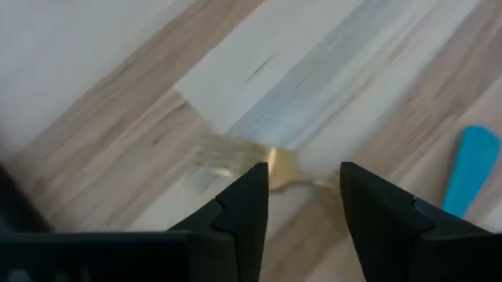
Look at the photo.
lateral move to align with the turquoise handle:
3.7 inches right
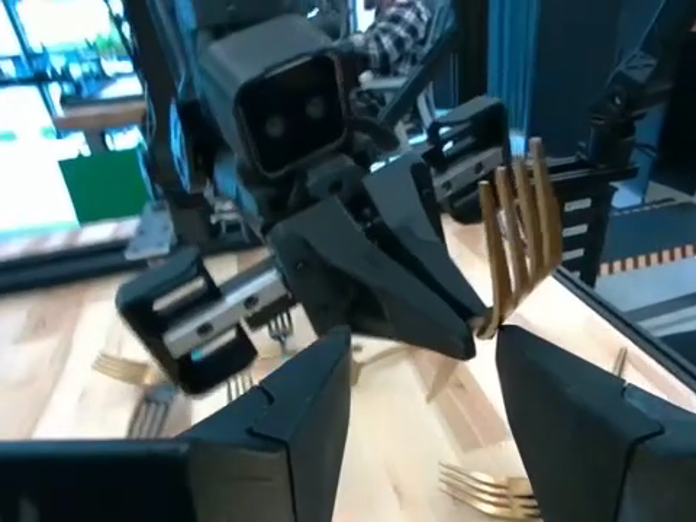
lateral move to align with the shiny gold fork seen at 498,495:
2.3 inches right
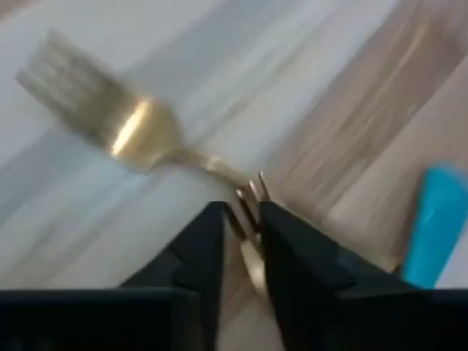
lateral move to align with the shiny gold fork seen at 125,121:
1.6 inches left
